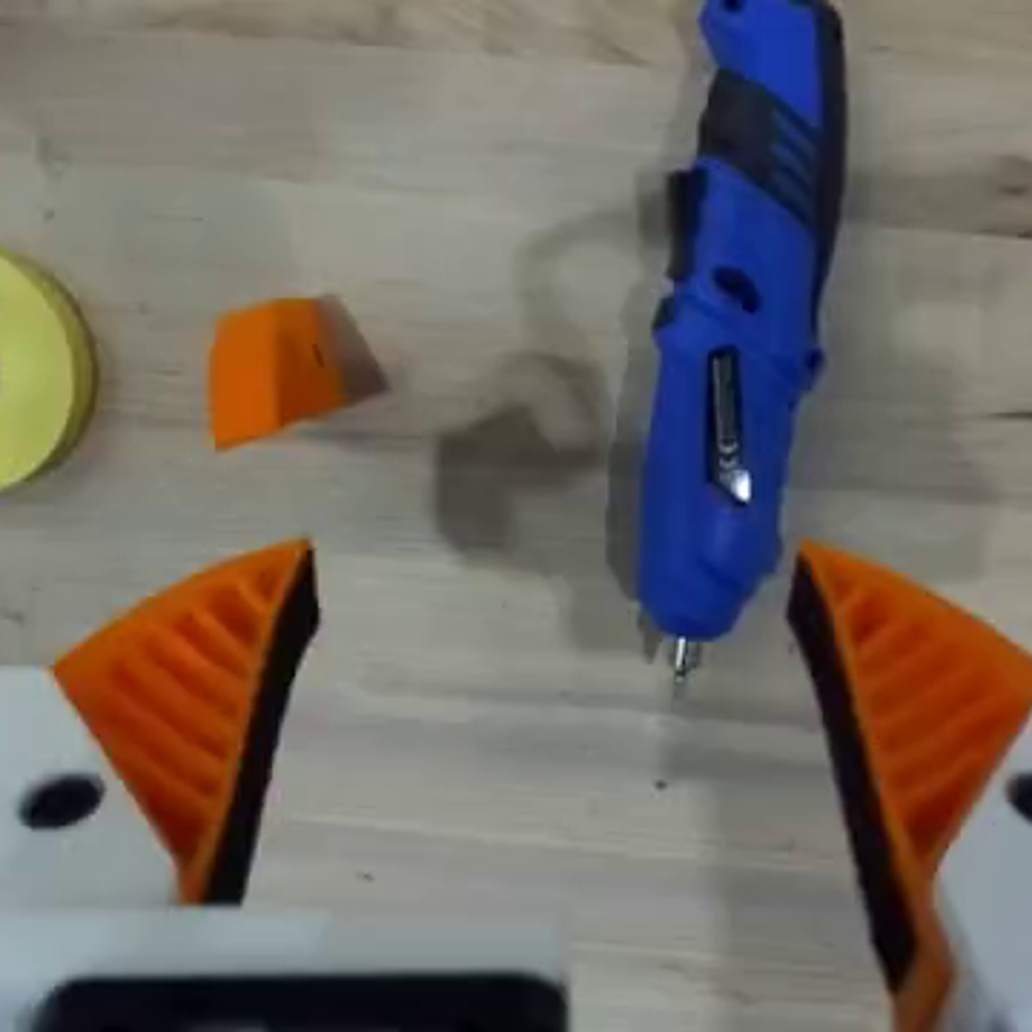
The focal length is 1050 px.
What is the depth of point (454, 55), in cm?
35.4
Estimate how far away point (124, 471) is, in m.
0.387
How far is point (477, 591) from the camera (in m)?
0.389
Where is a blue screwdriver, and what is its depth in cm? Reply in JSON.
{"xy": [758, 190], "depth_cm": 32.2}
